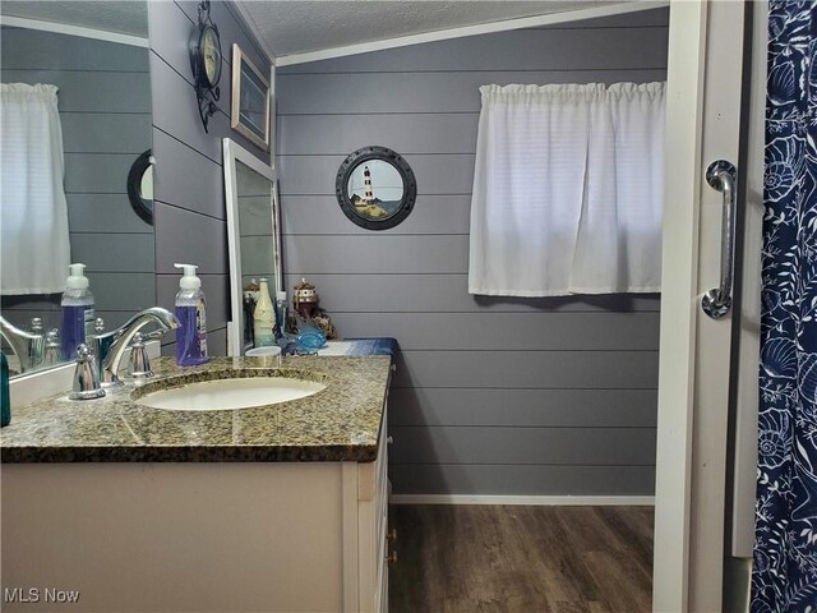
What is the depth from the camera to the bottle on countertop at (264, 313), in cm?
186.2
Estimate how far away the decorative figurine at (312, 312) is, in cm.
232.2
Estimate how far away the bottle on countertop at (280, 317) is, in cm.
219.1
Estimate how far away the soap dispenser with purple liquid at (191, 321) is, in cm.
129.9
